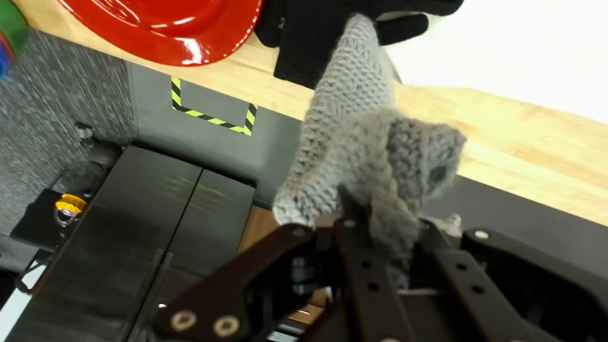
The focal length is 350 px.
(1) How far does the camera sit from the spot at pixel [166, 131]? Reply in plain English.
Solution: Measured from the camera, the spot at pixel [166, 131] is 2.16 m away.
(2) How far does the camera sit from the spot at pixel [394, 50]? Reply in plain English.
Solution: Measured from the camera, the spot at pixel [394, 50] is 0.33 m away.
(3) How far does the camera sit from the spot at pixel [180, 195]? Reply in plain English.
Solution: Measured from the camera, the spot at pixel [180, 195] is 2.20 m away.
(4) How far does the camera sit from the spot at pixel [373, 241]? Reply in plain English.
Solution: Measured from the camera, the spot at pixel [373, 241] is 0.12 m away.
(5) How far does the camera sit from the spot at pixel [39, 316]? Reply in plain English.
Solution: Measured from the camera, the spot at pixel [39, 316] is 1.69 m away.
